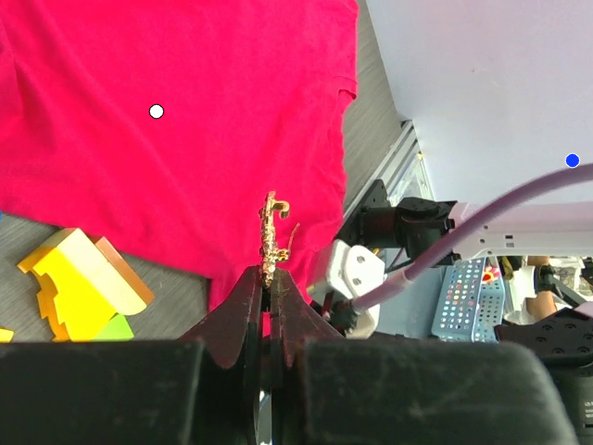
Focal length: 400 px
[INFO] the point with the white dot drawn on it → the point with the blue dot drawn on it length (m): 0.71
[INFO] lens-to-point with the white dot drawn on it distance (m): 0.34
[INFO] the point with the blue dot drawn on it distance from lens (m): 0.72
